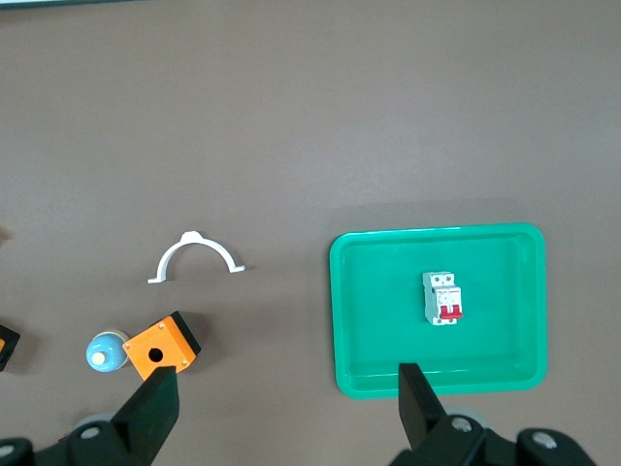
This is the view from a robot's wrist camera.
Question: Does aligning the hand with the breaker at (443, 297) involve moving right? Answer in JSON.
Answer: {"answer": true}

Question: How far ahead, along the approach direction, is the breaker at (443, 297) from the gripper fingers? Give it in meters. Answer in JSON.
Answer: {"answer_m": 0.366}

